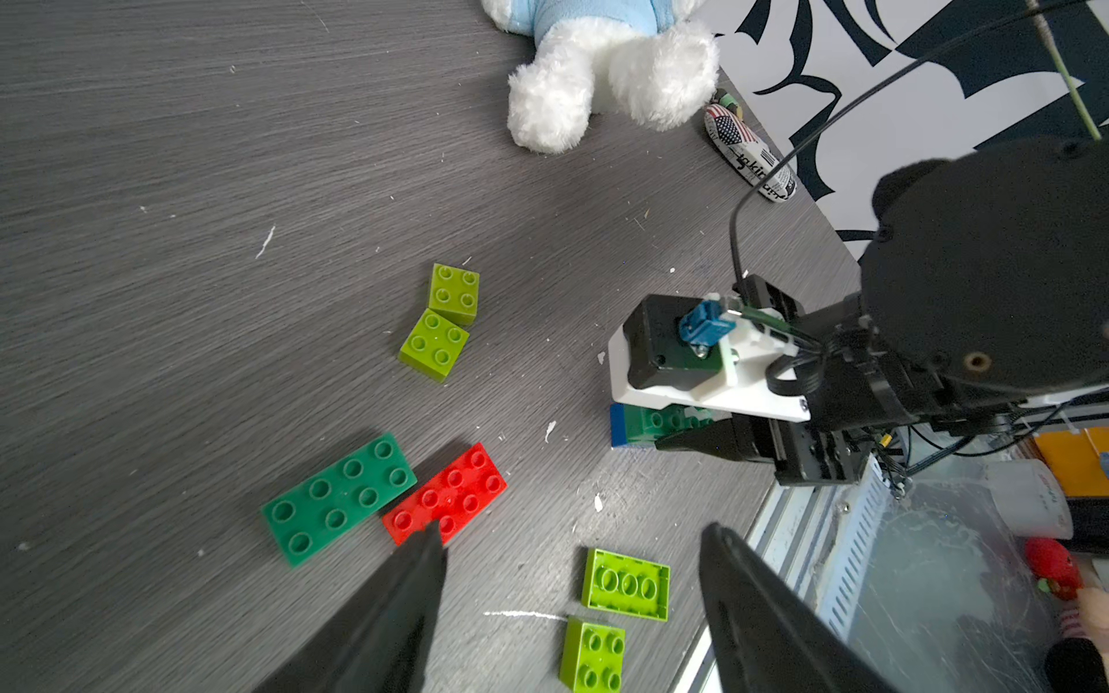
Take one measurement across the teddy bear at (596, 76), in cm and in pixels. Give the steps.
Actual size ~ 15.9 cm
Edge pixels: (510, 76), (716, 76)
Apparent size = 716 - 510 = 206 px
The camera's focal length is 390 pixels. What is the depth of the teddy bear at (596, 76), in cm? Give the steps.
Distance = focal length * actual size / apparent size = 390 * 15.9 / 206 = 30.1 cm
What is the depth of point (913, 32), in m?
0.507
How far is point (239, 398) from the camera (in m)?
0.206
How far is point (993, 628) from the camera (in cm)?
44.7
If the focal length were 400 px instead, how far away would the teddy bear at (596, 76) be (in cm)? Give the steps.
Distance = focal length * actual size / apparent size = 400 * 15.9 / 206 = 30.9 cm
